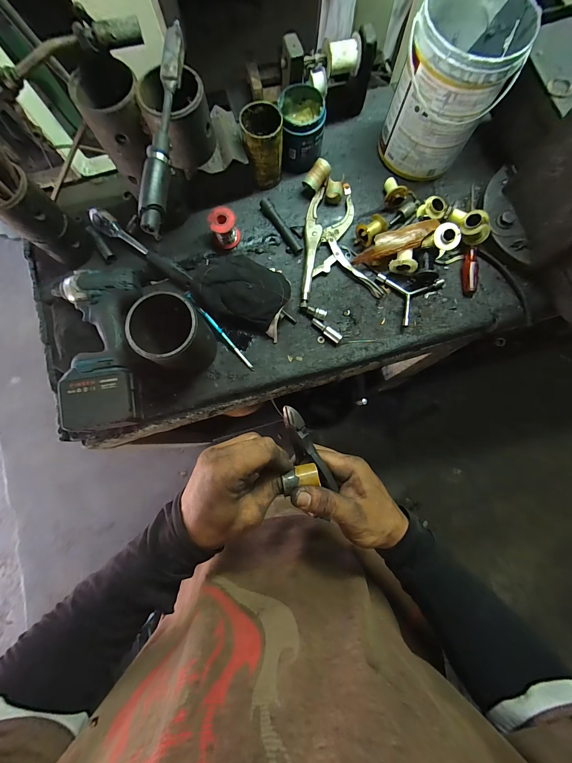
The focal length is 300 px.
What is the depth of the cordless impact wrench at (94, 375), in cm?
53.8
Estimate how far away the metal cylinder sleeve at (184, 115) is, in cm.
42.9
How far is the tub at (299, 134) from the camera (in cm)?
58.0
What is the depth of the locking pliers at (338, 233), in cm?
60.2
